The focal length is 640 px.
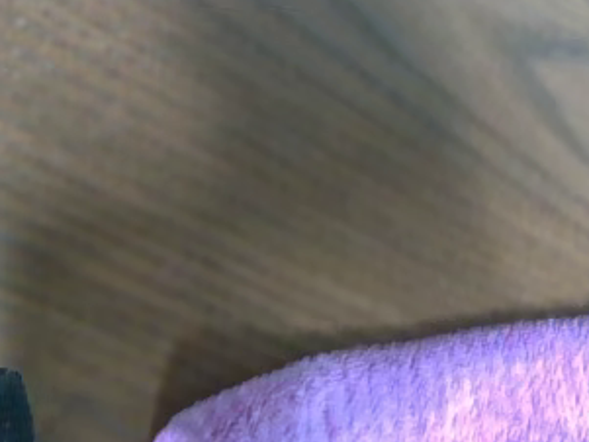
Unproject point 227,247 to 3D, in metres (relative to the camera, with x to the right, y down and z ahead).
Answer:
(-0.019, 0.007, 0.184)

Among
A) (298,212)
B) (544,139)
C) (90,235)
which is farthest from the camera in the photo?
(544,139)

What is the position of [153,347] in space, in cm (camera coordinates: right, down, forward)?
(-3.7, 3.3, 17.2)

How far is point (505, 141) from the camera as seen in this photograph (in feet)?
0.766

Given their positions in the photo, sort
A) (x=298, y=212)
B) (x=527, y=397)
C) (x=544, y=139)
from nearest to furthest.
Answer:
(x=298, y=212) → (x=527, y=397) → (x=544, y=139)

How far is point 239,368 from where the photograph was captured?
0.181 meters

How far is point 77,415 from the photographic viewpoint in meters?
0.162

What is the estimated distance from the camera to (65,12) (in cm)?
17.2

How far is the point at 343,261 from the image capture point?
199 mm

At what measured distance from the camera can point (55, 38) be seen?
170 millimetres

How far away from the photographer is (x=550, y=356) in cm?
22.8

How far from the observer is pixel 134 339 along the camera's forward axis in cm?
17.0

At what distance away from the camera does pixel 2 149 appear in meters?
0.162

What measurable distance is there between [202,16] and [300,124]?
0.145ft

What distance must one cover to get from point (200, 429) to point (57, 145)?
8.3 cm

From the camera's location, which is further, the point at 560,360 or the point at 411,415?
the point at 560,360

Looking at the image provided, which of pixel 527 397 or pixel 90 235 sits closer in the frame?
pixel 90 235

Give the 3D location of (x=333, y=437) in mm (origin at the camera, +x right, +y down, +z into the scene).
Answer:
(11, 62, 187)

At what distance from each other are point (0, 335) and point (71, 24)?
0.274ft

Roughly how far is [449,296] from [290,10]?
108 millimetres

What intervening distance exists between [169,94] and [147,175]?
2.5 cm

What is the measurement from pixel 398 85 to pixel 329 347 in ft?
0.299

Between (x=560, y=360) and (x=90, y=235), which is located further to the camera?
(x=560, y=360)
